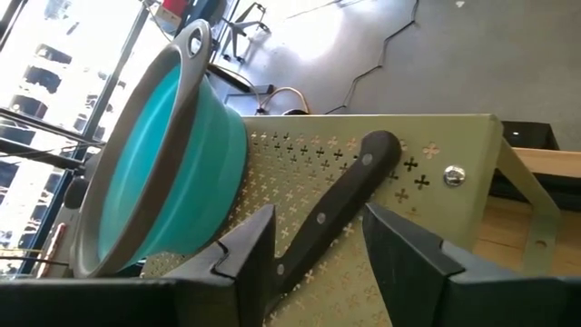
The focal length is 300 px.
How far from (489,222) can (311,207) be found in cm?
16.5

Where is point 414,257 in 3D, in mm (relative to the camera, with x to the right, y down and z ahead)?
(28, 22, 69)

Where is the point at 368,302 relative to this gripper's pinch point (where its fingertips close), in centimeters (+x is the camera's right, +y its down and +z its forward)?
(2.2, 4.5, 2.4)

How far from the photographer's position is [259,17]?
10.037 feet

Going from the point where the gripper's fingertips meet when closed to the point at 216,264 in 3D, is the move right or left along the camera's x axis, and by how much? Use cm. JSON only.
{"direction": "left", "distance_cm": 2.7}

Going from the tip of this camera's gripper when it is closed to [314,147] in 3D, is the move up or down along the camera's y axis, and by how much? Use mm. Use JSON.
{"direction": "up", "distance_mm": 29}

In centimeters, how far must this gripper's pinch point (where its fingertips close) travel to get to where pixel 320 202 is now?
5.2

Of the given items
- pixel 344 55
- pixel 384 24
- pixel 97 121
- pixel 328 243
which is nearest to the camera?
pixel 328 243

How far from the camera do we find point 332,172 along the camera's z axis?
172 millimetres

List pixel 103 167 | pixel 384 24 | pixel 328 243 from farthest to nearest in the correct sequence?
pixel 384 24, pixel 103 167, pixel 328 243

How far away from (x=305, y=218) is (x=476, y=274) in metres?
0.12

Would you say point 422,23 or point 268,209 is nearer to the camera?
point 268,209

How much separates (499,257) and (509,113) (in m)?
1.08

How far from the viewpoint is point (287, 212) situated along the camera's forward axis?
188 mm

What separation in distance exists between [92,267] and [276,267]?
15.1 centimetres

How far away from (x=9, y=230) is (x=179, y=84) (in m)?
3.72

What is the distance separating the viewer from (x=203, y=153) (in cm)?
19.7

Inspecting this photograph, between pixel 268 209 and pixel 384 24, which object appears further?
pixel 384 24

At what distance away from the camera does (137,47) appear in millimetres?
3148

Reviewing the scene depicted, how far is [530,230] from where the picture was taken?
0.22 meters

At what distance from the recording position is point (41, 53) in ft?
8.86

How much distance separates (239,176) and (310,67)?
6.561ft

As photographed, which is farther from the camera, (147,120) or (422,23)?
(422,23)

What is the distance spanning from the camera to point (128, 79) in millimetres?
3135

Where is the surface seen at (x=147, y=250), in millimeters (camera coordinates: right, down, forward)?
(-102, 60, 199)

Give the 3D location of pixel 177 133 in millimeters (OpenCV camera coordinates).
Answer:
(-70, -18, 172)

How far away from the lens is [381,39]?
5.533 ft
